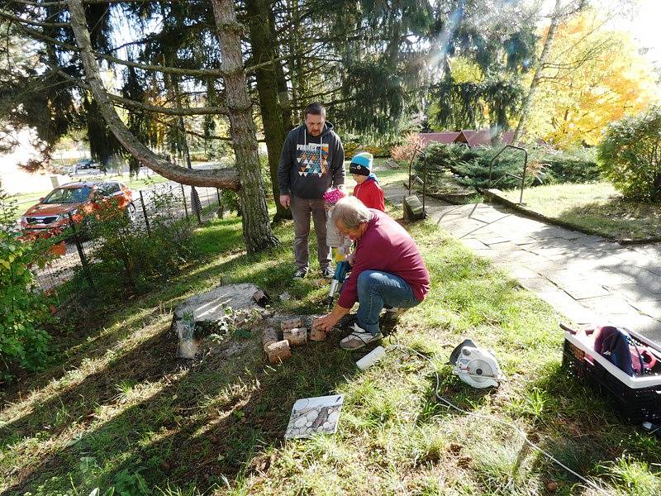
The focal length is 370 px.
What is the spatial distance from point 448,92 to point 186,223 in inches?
209

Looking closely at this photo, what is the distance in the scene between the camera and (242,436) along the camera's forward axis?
2.23 meters

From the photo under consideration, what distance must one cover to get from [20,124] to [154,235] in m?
2.39

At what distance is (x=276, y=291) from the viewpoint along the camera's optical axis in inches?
161

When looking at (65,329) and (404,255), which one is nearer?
(404,255)

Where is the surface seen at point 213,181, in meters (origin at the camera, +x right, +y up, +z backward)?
(-1.66, 0.94, -5.21)

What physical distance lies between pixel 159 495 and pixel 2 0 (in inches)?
265

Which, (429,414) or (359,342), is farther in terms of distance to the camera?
(359,342)

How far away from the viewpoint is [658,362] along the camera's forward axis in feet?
6.27

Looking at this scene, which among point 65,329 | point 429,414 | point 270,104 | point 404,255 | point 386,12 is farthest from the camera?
point 270,104

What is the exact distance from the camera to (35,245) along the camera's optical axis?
142 inches

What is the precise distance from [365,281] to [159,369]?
1895 mm

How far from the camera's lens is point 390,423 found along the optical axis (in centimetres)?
214

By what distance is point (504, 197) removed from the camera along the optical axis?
735 cm

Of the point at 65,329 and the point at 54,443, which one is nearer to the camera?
the point at 54,443

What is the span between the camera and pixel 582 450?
1844 mm

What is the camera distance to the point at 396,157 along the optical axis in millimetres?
13836

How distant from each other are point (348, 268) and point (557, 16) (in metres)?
9.20

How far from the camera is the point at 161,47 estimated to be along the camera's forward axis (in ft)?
19.8

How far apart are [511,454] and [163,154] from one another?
23.3 ft

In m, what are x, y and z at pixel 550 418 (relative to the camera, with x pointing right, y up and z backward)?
(1.23, -0.95, -2.05)

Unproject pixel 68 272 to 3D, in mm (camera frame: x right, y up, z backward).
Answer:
(-4453, -415, -6254)

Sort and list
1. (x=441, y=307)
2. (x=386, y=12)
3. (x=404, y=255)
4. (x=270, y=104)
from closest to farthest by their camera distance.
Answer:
1. (x=404, y=255)
2. (x=441, y=307)
3. (x=386, y=12)
4. (x=270, y=104)
